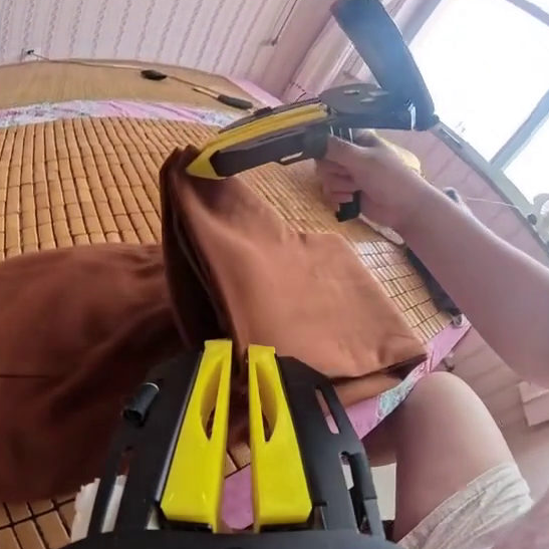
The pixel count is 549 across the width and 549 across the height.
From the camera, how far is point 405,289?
59.9 centimetres

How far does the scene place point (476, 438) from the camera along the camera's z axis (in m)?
0.281

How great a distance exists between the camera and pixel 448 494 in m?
0.223

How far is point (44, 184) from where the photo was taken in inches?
13.57

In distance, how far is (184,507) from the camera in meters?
0.047

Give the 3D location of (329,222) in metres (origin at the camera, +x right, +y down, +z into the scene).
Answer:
(0.125, -0.120, 0.639)

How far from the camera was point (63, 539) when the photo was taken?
103 millimetres

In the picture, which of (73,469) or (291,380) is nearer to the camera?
(291,380)

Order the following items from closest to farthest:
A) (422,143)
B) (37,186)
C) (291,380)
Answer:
(291,380), (37,186), (422,143)

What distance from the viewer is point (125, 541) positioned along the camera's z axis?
0.033 m

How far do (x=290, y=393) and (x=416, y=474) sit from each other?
0.345 meters

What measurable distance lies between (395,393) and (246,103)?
114.8 centimetres

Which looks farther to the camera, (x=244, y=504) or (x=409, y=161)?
(x=409, y=161)

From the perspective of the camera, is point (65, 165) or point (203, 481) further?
point (65, 165)

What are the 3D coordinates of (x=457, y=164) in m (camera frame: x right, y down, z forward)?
(0.948, -0.619, 1.283)

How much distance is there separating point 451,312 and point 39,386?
793 mm

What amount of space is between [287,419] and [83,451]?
180mm

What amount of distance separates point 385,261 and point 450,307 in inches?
8.17

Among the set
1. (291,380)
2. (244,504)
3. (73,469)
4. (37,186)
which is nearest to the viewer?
(291,380)

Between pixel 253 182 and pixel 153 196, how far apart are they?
24.3 cm

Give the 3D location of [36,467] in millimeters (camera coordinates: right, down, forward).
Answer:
(-172, 129, 122)

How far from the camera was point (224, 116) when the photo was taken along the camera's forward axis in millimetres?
883

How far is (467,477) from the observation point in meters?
0.230
